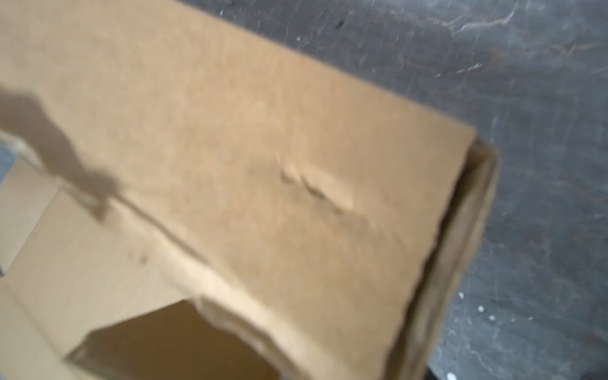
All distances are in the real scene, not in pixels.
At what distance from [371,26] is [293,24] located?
0.071 m

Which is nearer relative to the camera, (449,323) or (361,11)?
(449,323)

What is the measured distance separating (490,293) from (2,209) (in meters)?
0.444

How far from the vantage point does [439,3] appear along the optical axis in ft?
0.694

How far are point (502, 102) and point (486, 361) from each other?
0.552ft

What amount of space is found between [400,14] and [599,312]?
9.40 inches

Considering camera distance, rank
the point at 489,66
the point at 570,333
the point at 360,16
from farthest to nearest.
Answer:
1. the point at 360,16
2. the point at 489,66
3. the point at 570,333

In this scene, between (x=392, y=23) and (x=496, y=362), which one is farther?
(x=392, y=23)

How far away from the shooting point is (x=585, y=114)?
0.183 metres

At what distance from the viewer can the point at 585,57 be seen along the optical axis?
0.187 meters

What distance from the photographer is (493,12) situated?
203 mm

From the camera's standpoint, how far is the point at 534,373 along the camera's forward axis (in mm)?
171

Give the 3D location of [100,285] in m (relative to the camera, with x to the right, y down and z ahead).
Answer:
(-0.177, 0.077, 0.230)

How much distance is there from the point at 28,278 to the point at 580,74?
0.486m

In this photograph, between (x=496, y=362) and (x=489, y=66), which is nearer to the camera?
(x=496, y=362)

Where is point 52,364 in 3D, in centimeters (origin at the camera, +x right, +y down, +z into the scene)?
(-21.6, 14.0, 23.0)

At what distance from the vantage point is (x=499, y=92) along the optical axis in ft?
0.639

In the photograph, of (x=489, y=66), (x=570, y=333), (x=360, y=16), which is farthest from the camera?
(x=360, y=16)

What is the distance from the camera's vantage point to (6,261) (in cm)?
25.4

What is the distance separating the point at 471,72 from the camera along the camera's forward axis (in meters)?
0.200

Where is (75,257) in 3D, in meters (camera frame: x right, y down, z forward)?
(-0.208, 0.057, 0.238)

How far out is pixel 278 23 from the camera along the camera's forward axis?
23.7cm

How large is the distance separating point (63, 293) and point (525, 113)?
40.4 cm
